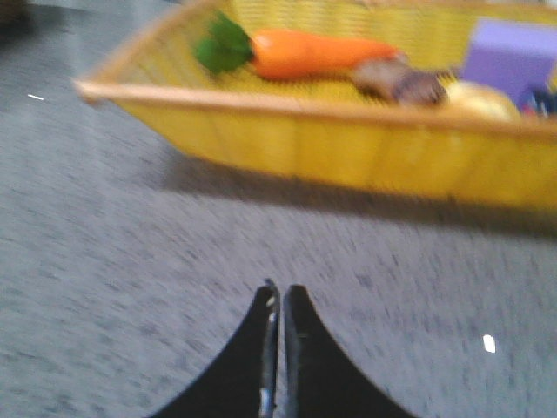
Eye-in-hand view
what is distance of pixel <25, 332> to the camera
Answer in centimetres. Pixel <25, 332> sits about 18.2 cm away.
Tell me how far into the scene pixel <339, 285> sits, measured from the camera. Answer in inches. Around 8.3 in.
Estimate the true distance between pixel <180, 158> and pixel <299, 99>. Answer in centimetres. That's roughly 11.8 cm.
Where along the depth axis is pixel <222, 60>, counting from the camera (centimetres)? About 36.5 cm.
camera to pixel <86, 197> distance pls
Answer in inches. It's roughly 9.9 in from the lens.
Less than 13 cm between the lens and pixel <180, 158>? No.
